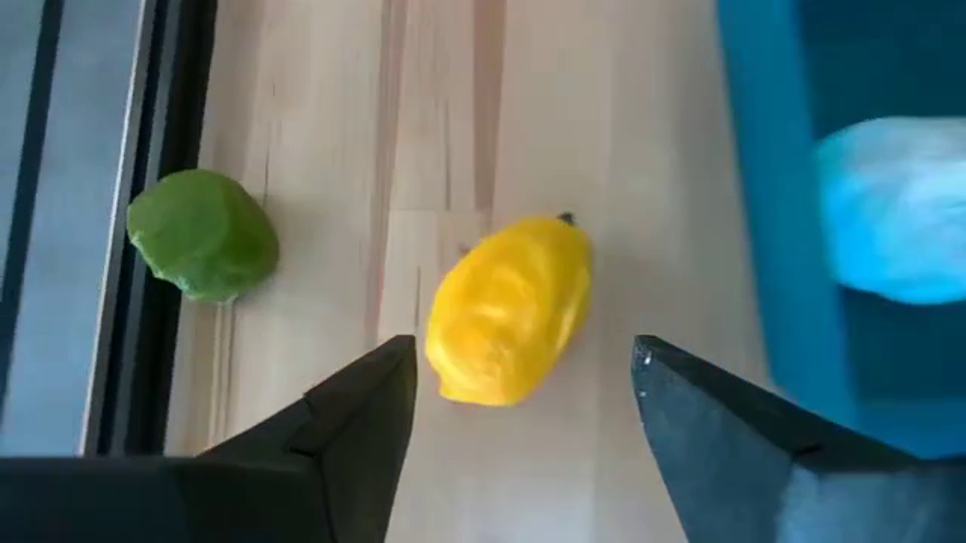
- With the camera turned upside down around its lens axis, which side of the green fruit at pixel (x=199, y=227) would the yellow toy lemon be on, right or left?
A. left B. right
- A.
- Which way, rightward or leftward in the camera's view, must the yellow toy lemon be slid to knock into the green fruit at pixel (x=199, y=227)?
A. rightward B. leftward
- B.
